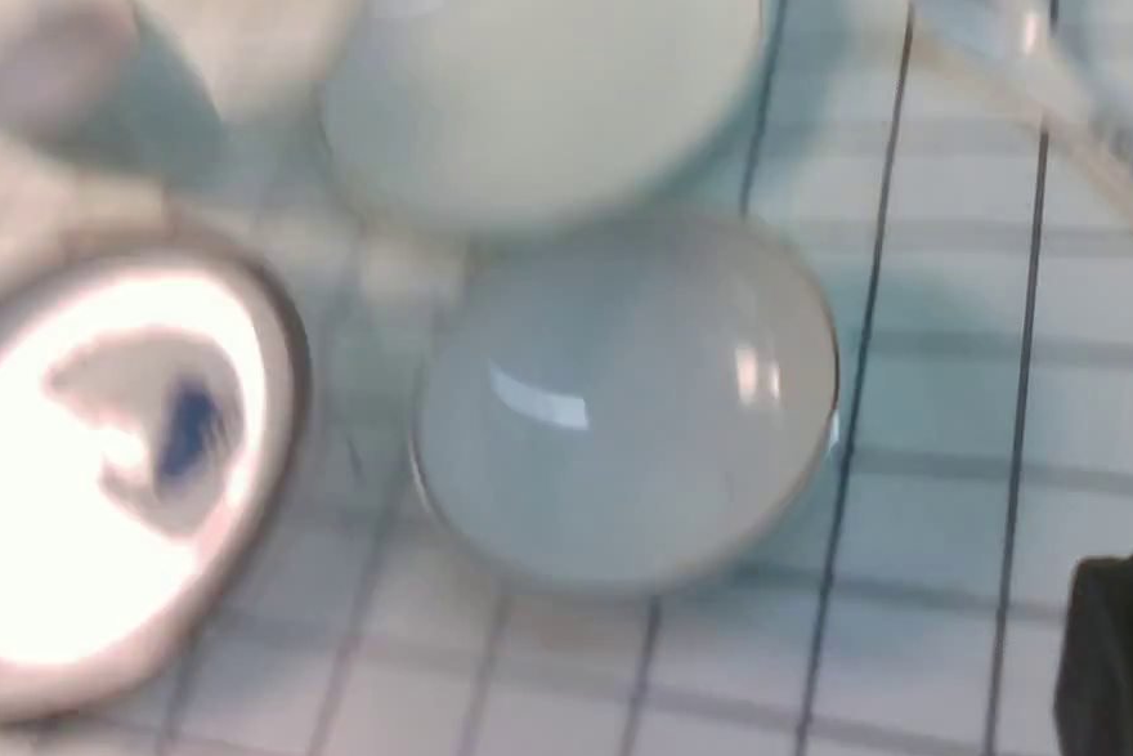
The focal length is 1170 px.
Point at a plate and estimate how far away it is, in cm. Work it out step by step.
Pixel: (545, 74)
Edge pixels: (322, 106), (760, 18)
Size in the image = √((760 - 322)² + (106 - 18)²) = 447 px
Physical size ≈ 16.8 cm
Depth = focal length · physical size / size in the image = 1170 · 16.8 / 447 = 44.0 cm
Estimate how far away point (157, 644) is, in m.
0.356
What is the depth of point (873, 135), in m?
0.392
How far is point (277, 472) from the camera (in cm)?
36.5
